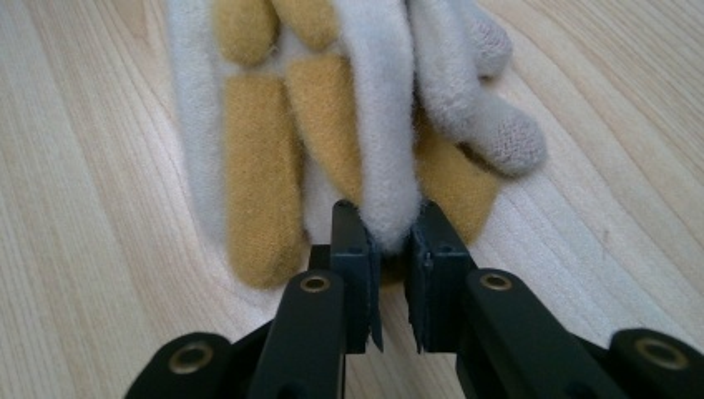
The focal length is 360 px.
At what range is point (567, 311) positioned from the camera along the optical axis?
108 millimetres

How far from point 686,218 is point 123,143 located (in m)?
0.193

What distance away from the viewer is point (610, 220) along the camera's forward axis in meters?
0.115

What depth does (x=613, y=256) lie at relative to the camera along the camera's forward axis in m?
0.112

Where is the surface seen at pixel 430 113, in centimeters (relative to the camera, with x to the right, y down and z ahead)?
(2.0, -2.2, 9.2)

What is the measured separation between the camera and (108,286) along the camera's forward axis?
0.119m

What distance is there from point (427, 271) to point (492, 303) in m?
0.014

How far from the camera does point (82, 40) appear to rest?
0.485 feet

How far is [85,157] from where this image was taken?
0.133 meters

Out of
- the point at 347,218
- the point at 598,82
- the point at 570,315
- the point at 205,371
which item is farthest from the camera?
the point at 598,82

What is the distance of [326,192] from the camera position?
93 millimetres

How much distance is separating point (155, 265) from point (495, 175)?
4.59 inches

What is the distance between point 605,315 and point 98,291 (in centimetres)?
16.0

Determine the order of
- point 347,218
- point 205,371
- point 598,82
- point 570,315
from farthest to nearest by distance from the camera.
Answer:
1. point 598,82
2. point 570,315
3. point 347,218
4. point 205,371

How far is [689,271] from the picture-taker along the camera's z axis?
109 millimetres

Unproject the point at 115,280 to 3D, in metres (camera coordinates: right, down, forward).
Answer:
(-0.078, 0.027, 0.119)

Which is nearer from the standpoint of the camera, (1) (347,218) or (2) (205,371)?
(2) (205,371)

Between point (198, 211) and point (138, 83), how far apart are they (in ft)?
0.204

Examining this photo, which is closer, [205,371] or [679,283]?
[205,371]

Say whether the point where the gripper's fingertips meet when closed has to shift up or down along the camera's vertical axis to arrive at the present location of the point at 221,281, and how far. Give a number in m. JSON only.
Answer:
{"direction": "down", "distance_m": 0.020}

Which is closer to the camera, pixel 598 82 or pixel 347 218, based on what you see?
pixel 347 218

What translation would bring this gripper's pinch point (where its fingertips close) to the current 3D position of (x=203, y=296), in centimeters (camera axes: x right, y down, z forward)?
(-5.6, 2.5, 0.3)

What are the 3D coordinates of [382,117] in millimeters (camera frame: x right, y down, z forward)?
(7, -19, 82)

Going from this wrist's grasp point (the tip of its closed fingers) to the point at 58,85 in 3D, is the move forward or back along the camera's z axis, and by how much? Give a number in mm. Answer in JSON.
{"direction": "forward", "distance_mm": 30}

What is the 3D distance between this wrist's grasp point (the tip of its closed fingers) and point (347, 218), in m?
0.030

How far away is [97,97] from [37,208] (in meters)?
0.047

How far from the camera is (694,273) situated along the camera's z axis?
109 mm
